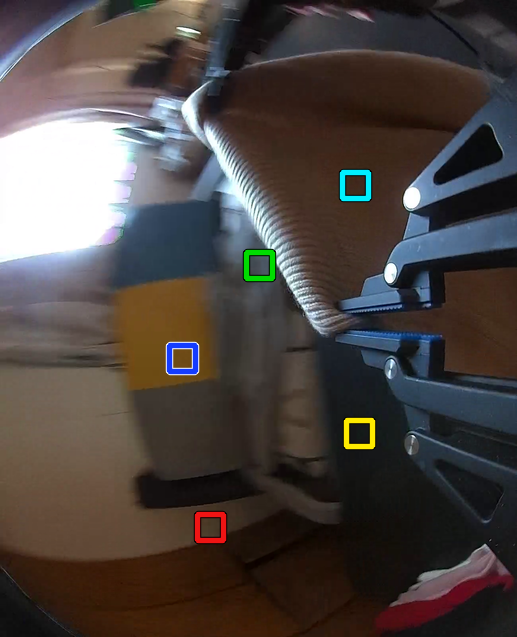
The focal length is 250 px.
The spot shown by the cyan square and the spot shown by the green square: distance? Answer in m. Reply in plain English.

My estimate is 0.56 m.

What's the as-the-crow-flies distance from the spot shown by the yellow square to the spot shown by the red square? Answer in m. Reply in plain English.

Roughly 1.08 m.

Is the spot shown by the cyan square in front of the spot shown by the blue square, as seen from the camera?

Yes.

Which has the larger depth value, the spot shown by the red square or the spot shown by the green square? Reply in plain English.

The spot shown by the red square is deeper.

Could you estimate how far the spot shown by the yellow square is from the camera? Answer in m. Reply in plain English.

Close to 0.37 m.

